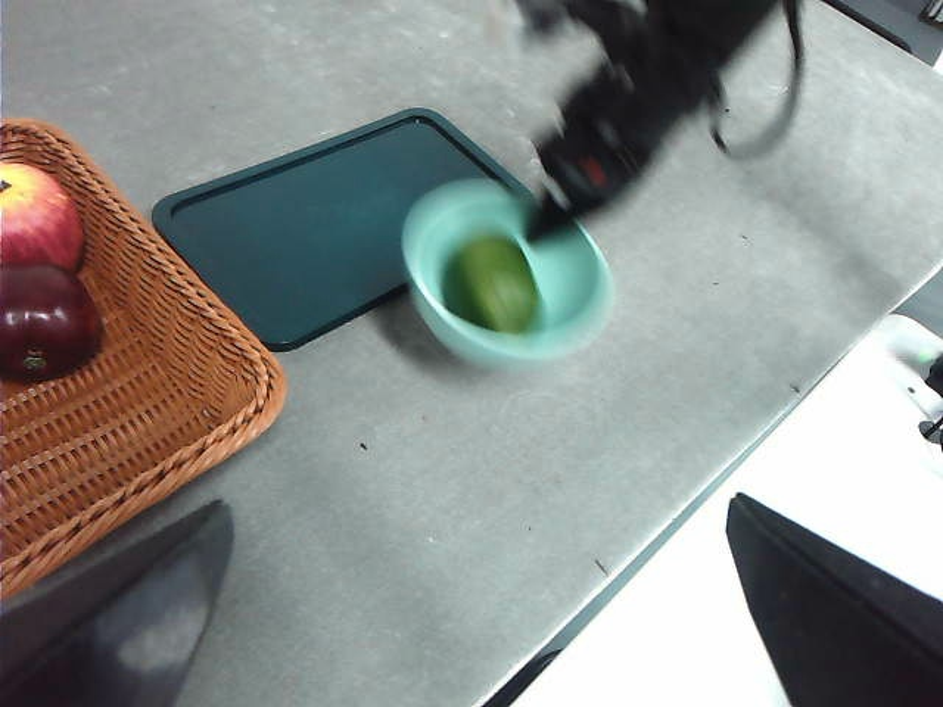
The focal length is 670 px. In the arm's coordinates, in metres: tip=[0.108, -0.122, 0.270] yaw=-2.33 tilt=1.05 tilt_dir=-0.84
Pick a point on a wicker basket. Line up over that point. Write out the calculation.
Wicker basket: pixel (181, 389)
Where the gripper would land: below the image
Offset right in the image ≈ -0.149 m
Offset up in the image ≈ 0.184 m
Image right, in the arm's axes = (cos(yaw), sin(yaw)) = (cos(-2.33), sin(-2.33)) = (-0.688, -0.725)
Image up, in the arm's axes = (-sin(yaw), cos(yaw)) = (0.725, -0.688)
Move = offset right × image right + offset up × image up = -0.149 × (-0.688, -0.725) + 0.184 × (0.725, -0.688) = (0.236, -0.019) m
Target = tip + move = (0.108, -0.122) + (0.236, -0.019) = (0.344, -0.141) m
Distance to move = √(0.236² + (-0.019)²) = 0.237 m
Already lined up (within 0.02 m)? 0.237 ≥ 0.02, so no
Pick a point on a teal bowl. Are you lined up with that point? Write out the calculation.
Teal bowl: pixel (453, 214)
Where the gripper would land: below the image
Offset right in the image ≈ 0.003 m
Offset up in the image ≈ 0.289 m
Image right, in the arm's axes = (cos(yaw), sin(yaw)) = (cos(-2.33), sin(-2.33)) = (-0.688, -0.725)
Image up, in the arm's axes = (-sin(yaw), cos(yaw)) = (0.725, -0.688)
Move = offset right × image right + offset up × image up = 0.003 × (-0.688, -0.725) + 0.289 × (0.725, -0.688) = (0.207, -0.201) m
Target = tip + move = (0.108, -0.122) + (0.207, -0.201) = (0.315, -0.323) m
Distance to move = √(0.207² + (-0.201)²) = 0.289 m
Lined up (within 0.02 m)? 0.289 ≥ 0.02, so no
